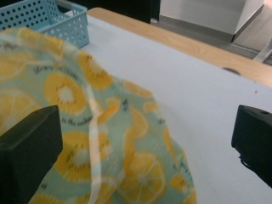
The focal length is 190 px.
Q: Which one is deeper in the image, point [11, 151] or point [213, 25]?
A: Point [213, 25]
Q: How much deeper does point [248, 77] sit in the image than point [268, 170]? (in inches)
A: 12.6 inches
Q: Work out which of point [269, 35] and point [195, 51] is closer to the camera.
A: Point [195, 51]
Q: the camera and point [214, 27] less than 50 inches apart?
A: No
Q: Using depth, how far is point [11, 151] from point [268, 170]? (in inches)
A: 3.7 inches
